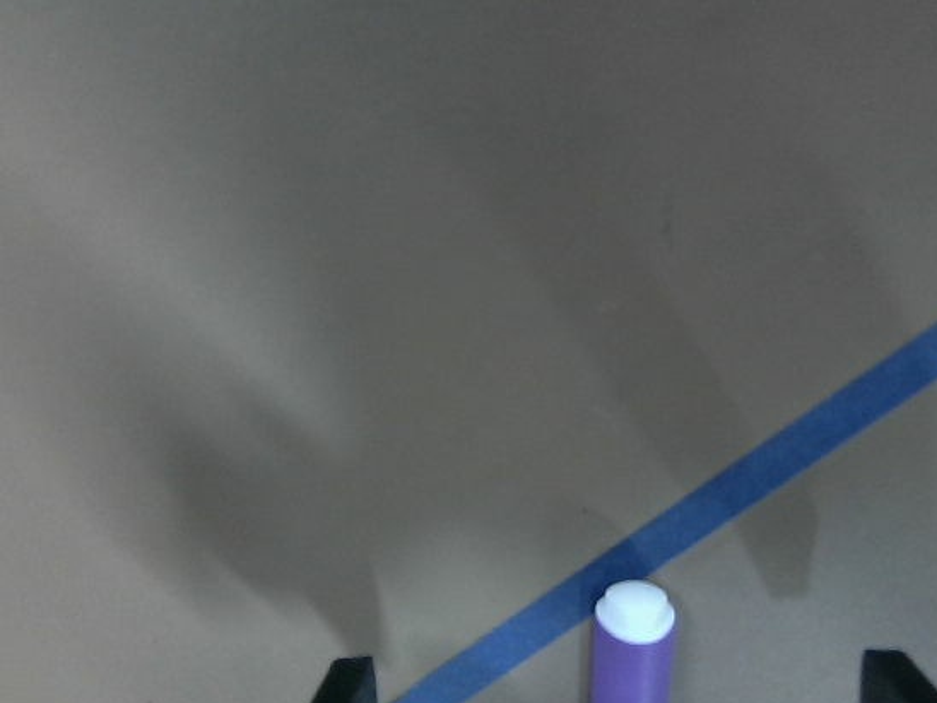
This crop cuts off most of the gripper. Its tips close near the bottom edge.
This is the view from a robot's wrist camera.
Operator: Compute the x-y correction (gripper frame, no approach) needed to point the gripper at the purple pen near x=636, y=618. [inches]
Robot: Go 0.1 inches right and 0.6 inches up.
